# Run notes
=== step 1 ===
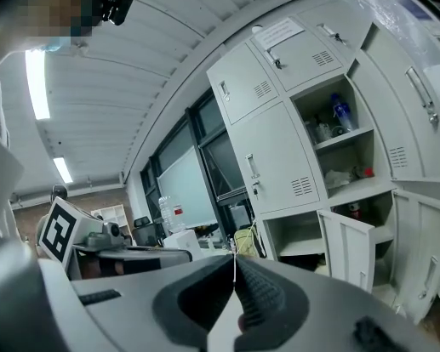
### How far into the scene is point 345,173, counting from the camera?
0.54 m

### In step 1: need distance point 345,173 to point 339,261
0.51 m

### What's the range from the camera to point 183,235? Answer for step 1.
1.34 m

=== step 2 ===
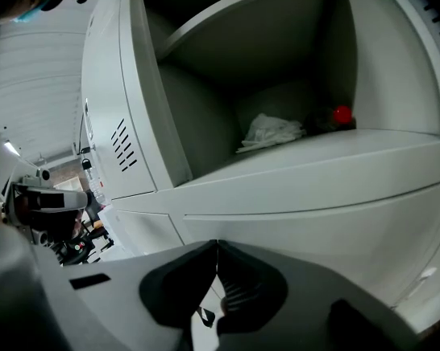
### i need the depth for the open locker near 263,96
0.39 m

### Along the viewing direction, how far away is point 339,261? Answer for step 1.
0.26 m

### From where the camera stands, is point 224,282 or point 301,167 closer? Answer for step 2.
point 301,167

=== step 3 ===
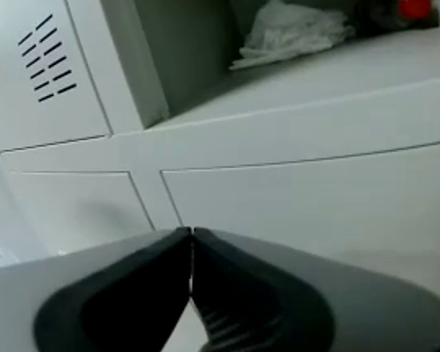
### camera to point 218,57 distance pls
0.32 m

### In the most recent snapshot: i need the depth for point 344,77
0.14 m

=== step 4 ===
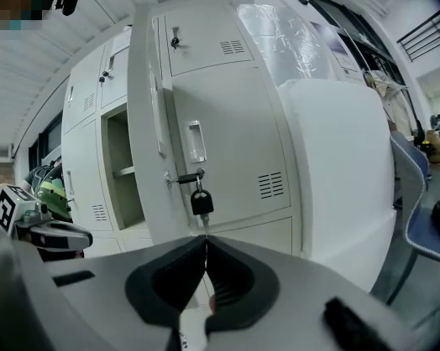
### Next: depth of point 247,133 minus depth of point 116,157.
-0.09 m

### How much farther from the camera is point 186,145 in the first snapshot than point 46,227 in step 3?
1.99 m

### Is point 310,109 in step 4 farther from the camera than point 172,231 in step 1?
no

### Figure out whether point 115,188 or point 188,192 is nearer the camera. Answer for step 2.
point 188,192

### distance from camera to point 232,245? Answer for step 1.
1.39 m

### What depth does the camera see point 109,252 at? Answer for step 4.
0.35 m

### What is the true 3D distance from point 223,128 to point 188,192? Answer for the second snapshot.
0.24 m

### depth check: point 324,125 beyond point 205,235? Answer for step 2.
yes

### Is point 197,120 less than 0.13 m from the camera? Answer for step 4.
no

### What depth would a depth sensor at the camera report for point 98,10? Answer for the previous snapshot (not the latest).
0.11 m

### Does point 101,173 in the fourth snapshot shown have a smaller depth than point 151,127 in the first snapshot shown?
yes

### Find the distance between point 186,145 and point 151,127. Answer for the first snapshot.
0.83 m

